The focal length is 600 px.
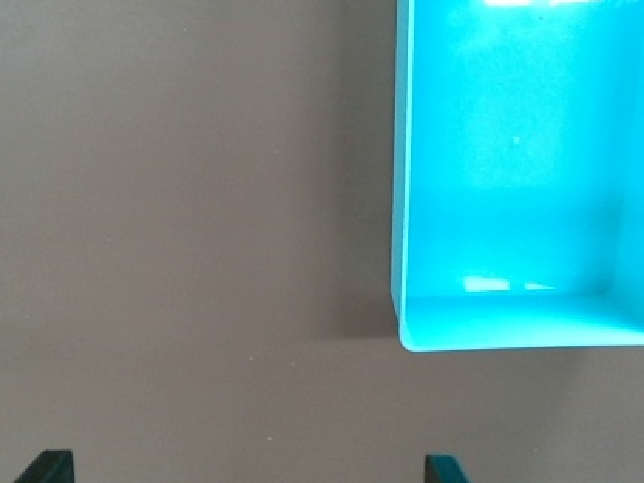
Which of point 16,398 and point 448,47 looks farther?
point 16,398

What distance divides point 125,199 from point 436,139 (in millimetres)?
293

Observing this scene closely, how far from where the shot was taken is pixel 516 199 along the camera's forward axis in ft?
1.878

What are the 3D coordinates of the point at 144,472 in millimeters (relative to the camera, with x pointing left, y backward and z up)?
(191, -628, -249)

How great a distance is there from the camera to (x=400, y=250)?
485 mm

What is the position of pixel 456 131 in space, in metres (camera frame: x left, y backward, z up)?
(-0.122, -0.553, 0.100)

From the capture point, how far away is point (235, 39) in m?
0.522

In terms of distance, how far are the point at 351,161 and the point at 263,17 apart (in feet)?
0.486

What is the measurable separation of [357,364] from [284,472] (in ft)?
0.486

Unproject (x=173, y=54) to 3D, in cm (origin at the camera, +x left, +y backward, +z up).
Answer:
(13.1, -52.2, 16.5)

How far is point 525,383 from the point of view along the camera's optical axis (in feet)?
2.048

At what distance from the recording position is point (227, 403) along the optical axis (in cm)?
61.2

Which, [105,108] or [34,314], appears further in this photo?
[34,314]

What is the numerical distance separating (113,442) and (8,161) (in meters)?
0.305

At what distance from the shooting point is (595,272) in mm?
594

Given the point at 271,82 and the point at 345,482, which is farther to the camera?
the point at 345,482

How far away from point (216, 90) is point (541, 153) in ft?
0.993

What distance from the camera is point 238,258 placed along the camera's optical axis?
57.3cm

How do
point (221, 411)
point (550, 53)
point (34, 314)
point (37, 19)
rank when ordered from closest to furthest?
1. point (37, 19)
2. point (550, 53)
3. point (34, 314)
4. point (221, 411)

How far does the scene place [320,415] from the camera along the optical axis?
24.48 inches

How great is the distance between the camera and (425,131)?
0.552 m

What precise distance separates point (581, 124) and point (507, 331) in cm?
20.4

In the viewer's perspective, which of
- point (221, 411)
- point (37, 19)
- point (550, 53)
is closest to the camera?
point (37, 19)
